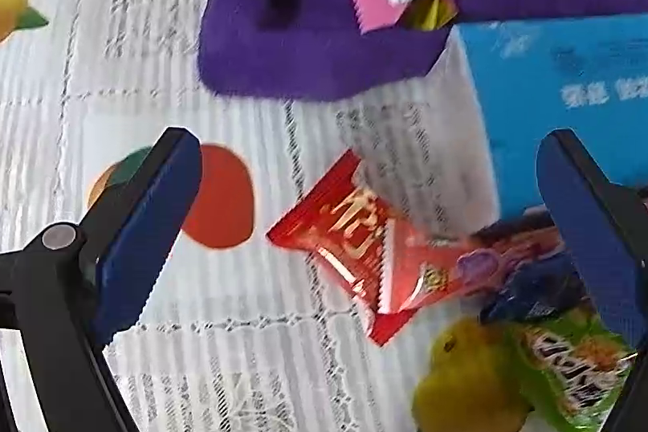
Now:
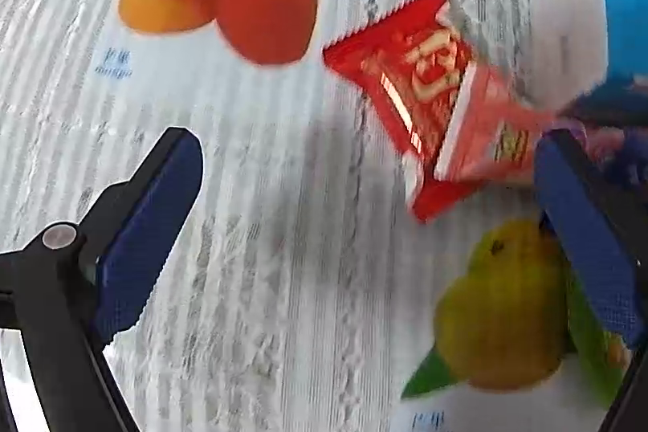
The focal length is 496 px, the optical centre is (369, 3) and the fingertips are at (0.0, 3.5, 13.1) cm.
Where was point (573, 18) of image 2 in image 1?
[468, 160]
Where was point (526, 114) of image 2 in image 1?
[443, 251]
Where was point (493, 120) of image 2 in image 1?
[416, 264]
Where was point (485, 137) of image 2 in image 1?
[413, 277]
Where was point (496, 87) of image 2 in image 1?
[413, 236]
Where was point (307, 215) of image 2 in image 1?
[291, 357]
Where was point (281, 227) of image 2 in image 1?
[273, 371]
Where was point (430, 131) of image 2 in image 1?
[368, 280]
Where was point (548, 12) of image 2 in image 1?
[448, 150]
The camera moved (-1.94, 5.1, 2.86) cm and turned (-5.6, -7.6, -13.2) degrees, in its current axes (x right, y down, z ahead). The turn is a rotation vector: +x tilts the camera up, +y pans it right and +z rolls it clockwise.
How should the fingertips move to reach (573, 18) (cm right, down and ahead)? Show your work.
Same point in image 1: (468, 160)
Lens distortion: too large to triangulate
Depth by eye ≈ 16.6 cm
Right of the camera ≈ 7.3 cm
Down from the camera ≈ 0.5 cm
From the fingertips = (right, down, depth) - fingertips = (7.3, 0.5, 16.6) - (0.0, 3.5, 13.1) = (7.3, -3.0, 3.5) cm
Would the fingertips close on that exact spot? no
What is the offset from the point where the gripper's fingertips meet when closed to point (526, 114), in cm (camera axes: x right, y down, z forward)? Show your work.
Same point in image 1: (443, 251)
Lens distortion: too large to triangulate
Depth by eye ≈ 15.2 cm
Right of the camera ≈ 5.1 cm
Down from the camera ≈ 3.6 cm
From the fingertips = (right, down, depth) - fingertips = (5.1, 3.6, 15.2) - (0.0, 3.5, 13.1) = (5.1, 0.1, 2.1) cm
Would the fingertips close on that exact spot? no
